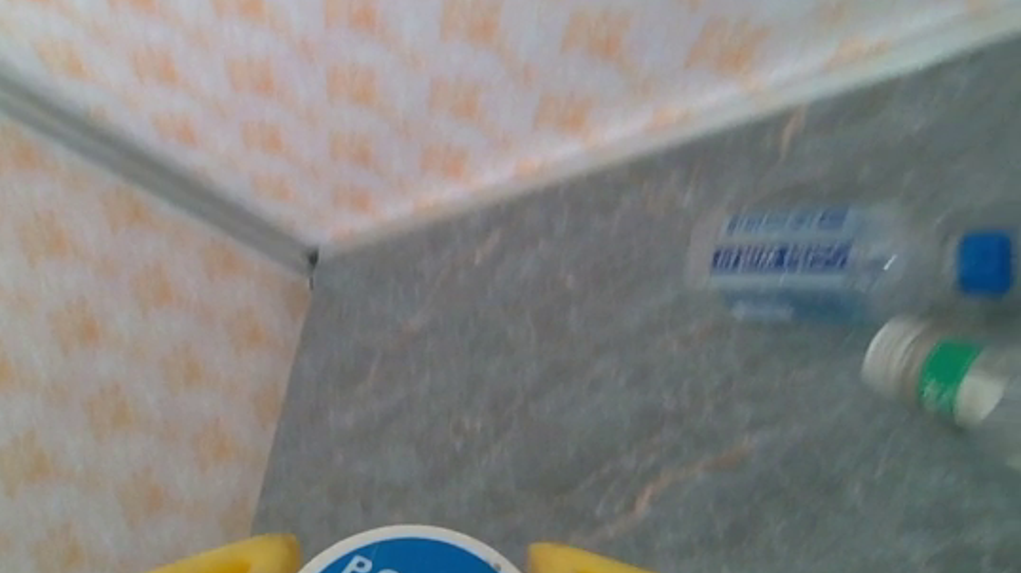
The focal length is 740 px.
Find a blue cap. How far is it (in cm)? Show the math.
Pixel: (983, 253)
Endpoints: (985, 232), (985, 295)
Apparent size = 295 - 232 = 63 px
Actual size ≈ 3.1 cm
Depth = focal length · actual size / apparent size = 740 · 3.1 / 63 = 36.4 cm
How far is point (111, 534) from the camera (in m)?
0.741
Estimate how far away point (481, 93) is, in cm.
63.7
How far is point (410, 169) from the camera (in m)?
0.758
